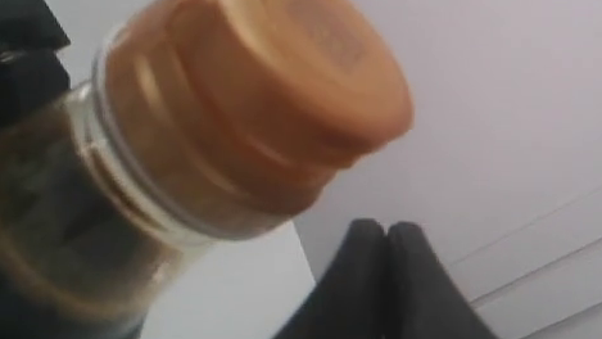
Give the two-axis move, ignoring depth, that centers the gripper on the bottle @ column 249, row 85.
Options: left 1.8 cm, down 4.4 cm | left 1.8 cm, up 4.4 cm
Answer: left 1.8 cm, up 4.4 cm
